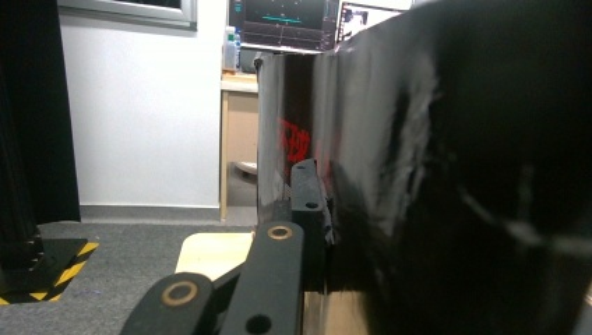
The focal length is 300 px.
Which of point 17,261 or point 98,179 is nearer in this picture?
point 17,261

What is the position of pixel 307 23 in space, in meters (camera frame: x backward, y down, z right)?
(-1.791, -0.859, 0.067)

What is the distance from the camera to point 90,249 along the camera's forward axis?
128.6 centimetres

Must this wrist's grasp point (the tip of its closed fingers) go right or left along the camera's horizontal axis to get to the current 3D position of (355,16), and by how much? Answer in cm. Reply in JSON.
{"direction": "right", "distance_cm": 33.9}

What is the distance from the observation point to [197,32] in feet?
4.266

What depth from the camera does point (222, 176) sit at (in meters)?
1.539

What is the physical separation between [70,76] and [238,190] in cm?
103.7

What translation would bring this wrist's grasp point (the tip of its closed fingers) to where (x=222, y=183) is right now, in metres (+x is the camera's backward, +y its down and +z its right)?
(-1.438, 0.074, -0.387)

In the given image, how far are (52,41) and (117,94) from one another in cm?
30.1

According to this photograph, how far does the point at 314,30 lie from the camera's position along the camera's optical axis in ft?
5.947

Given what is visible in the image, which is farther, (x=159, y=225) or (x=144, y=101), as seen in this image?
(x=159, y=225)

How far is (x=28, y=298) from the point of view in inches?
40.39

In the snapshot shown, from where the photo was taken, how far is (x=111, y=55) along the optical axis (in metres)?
1.269

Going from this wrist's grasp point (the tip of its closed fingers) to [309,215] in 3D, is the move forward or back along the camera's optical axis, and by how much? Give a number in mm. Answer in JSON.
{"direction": "back", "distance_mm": 32}

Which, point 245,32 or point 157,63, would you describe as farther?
point 245,32

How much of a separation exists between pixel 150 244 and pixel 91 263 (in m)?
0.225

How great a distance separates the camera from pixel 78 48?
1242 millimetres

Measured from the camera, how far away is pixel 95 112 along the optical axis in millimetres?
1335

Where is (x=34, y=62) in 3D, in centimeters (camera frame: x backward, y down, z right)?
(-106.9, -37.5, -93.2)

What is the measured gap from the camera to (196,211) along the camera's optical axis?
1.574 metres

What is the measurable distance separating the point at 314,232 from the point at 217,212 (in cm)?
159.0

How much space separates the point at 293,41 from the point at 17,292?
5.590ft

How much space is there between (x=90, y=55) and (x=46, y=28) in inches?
8.21

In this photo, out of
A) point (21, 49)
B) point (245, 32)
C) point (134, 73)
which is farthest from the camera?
point (245, 32)

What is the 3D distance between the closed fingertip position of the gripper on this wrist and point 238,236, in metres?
0.377

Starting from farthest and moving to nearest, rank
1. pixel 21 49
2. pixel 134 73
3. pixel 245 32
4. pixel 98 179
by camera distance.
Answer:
pixel 245 32 > pixel 98 179 > pixel 134 73 > pixel 21 49

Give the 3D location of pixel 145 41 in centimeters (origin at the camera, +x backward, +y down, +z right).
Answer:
(-127.4, -53.6, -63.8)
